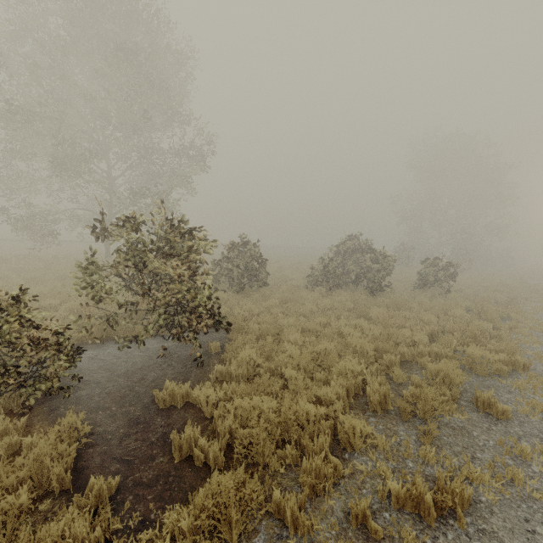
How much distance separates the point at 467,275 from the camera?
26.2m

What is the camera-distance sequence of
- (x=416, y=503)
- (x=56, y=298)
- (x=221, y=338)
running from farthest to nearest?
(x=56, y=298) → (x=221, y=338) → (x=416, y=503)

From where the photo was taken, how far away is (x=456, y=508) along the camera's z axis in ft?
10.6

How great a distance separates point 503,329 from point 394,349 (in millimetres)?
5599

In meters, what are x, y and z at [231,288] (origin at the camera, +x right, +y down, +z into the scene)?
(-2.07, 0.89, 13.96)

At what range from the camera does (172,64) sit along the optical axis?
20.4m

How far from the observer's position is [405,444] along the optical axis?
420cm

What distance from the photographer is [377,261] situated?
15.4 meters

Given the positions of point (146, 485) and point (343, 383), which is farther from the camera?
point (343, 383)

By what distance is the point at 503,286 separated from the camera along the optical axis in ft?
69.1

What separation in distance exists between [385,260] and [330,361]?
10.5 m

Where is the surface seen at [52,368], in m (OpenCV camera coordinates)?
(-3.58, 1.59, 4.44)

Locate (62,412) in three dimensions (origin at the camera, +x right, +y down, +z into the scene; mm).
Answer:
(-3647, 2463, 4734)

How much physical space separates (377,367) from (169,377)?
499 cm

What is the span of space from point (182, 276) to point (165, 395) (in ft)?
8.52

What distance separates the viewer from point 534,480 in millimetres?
3664

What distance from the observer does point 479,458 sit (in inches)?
159

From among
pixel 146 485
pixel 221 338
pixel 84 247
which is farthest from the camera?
pixel 84 247

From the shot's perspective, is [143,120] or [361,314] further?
[143,120]

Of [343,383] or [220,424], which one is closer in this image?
[220,424]

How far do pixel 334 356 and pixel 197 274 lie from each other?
387 cm
